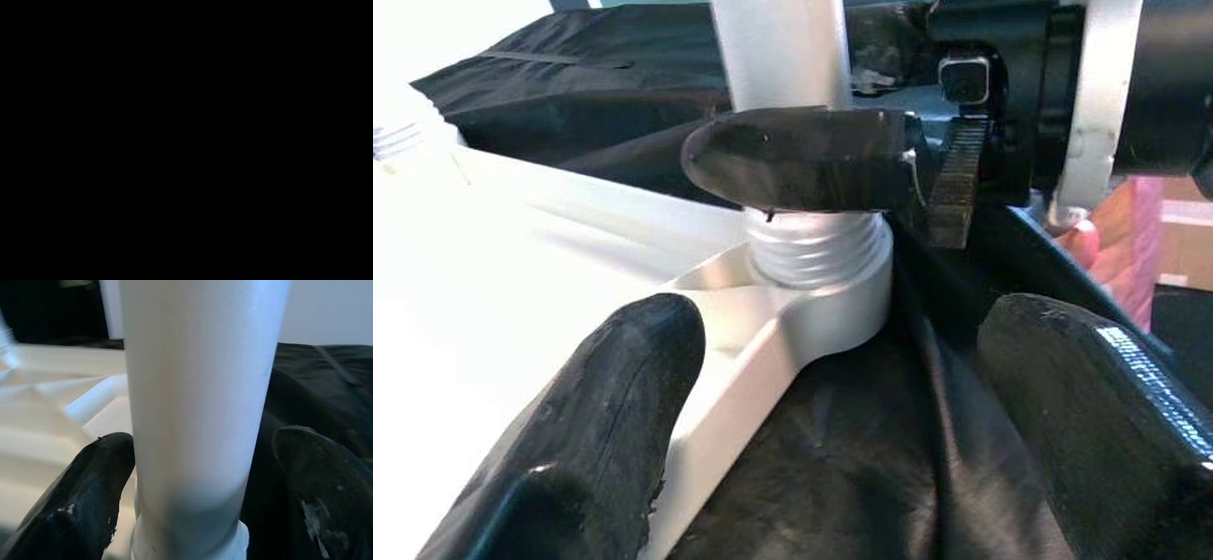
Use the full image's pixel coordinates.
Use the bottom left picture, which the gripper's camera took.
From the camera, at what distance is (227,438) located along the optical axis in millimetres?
61

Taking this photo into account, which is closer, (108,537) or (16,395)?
(108,537)

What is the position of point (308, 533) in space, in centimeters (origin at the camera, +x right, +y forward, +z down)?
(3.7, 7.1, 3.5)

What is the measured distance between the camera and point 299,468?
0.08 m

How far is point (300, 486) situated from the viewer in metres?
0.07

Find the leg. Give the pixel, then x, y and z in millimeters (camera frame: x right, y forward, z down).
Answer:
[198,397], at (3, 55, -5)

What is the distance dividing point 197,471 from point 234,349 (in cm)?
3.3

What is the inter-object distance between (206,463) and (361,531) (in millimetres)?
40

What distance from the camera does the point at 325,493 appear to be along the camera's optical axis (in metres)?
0.07

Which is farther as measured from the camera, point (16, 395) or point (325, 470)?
point (16, 395)

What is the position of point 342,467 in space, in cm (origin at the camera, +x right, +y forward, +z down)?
(4.3, 6.5, 1.4)

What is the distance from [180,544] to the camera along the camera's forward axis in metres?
0.08

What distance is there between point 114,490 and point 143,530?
0.03 metres

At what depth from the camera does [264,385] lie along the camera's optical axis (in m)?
0.06

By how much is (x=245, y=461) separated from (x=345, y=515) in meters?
0.03

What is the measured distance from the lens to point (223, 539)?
0.270 ft

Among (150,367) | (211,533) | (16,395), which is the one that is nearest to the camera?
(150,367)

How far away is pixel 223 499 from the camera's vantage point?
2.75 inches
